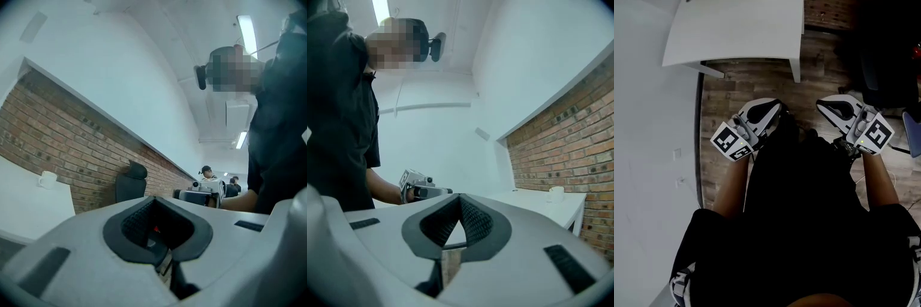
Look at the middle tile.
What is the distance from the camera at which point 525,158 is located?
84.7cm

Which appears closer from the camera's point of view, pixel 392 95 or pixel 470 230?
pixel 470 230

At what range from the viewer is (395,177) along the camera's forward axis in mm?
1047

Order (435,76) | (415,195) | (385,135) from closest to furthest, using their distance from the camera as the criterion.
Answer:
(415,195)
(385,135)
(435,76)

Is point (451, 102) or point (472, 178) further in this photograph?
point (451, 102)

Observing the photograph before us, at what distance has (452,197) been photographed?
9.8cm

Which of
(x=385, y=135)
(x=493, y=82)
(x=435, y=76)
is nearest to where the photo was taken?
(x=493, y=82)

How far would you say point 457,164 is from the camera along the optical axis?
47.12 inches

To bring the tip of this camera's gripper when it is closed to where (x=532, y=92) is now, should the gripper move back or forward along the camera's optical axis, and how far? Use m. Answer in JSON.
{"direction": "forward", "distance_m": 0.390}

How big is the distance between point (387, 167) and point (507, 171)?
5.343ft

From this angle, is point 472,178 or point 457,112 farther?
point 457,112

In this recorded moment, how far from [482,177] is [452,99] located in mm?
1300

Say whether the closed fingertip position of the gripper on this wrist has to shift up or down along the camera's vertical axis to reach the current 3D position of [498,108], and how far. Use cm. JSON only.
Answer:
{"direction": "up", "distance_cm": 60.8}

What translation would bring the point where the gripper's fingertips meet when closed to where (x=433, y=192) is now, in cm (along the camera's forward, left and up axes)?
(9.1, 5.9, -4.0)

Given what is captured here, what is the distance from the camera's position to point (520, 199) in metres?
0.635

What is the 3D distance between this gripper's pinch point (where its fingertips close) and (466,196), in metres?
0.014

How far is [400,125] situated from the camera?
1210 mm

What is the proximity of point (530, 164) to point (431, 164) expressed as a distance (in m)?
1.156

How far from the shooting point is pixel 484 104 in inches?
51.52

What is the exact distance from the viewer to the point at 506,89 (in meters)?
0.775

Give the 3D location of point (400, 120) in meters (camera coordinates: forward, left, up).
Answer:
(1.227, 0.948, 0.519)

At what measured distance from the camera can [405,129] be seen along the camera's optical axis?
1207 millimetres

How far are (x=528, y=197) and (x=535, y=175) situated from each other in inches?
9.25

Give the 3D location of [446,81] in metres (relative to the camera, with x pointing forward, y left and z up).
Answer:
(1.457, 0.276, 1.373)

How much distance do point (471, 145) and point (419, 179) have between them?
106.8cm

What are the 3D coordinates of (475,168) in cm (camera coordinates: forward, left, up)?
(120.7, -19.9, -20.8)

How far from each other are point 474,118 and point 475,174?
815 mm
